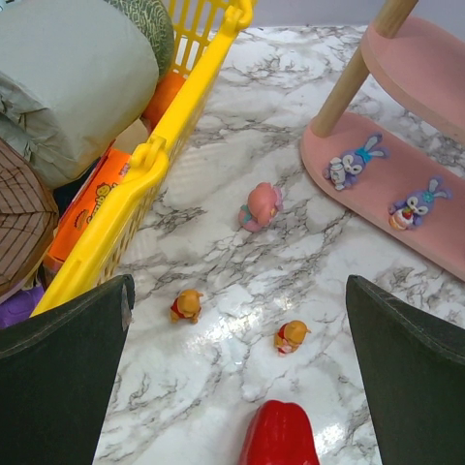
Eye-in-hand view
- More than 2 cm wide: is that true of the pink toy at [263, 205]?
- Yes
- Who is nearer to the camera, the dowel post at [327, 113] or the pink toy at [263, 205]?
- It's the pink toy.
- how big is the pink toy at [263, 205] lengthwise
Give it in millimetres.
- About 65 mm, I think.
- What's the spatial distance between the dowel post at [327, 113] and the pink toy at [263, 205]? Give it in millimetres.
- Approximately 179 mm.
